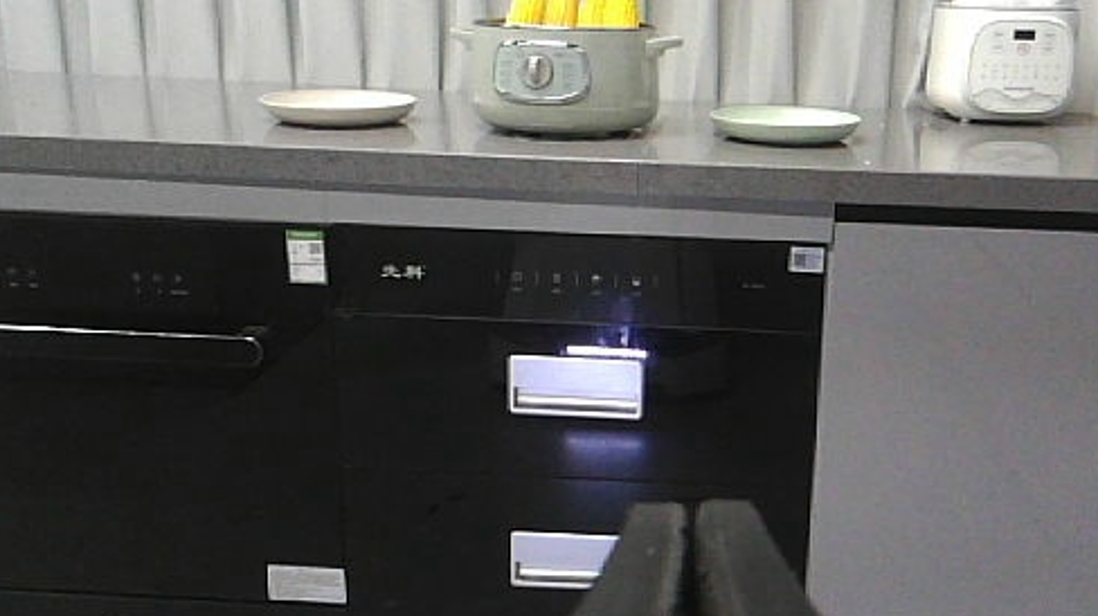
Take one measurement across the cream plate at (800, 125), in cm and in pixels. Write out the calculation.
Actual size ≈ 17.5 cm
Endpoints: (716, 125), (856, 125)
Size in the image = 856 − 716 = 140 px
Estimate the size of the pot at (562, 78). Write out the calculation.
Actual size ≈ 23.6 cm
Endpoints: (470, 76), (658, 82)
Size in the image = √((658 − 470)² + (82 − 76)²) = 188 px
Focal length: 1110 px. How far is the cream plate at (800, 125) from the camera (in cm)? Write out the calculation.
Distance = focal length × actual size / size in the image = 1110 × 17.5 / 140 = 138.8 cm
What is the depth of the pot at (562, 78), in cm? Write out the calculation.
Distance = focal length × actual size / size in the image = 1110 × 23.6 / 188 = 139.3 cm
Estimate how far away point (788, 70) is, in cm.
182.1
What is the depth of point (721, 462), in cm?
135.4
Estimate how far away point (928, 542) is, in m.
1.380
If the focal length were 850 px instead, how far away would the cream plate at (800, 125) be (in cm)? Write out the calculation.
Distance = focal length × actual size / size in the image = 850 × 17.5 / 140 = 106.2 cm
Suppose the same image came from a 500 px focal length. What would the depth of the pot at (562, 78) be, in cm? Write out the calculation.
Distance = focal length × actual size / size in the image = 500 × 23.6 / 188 = 62.8 cm
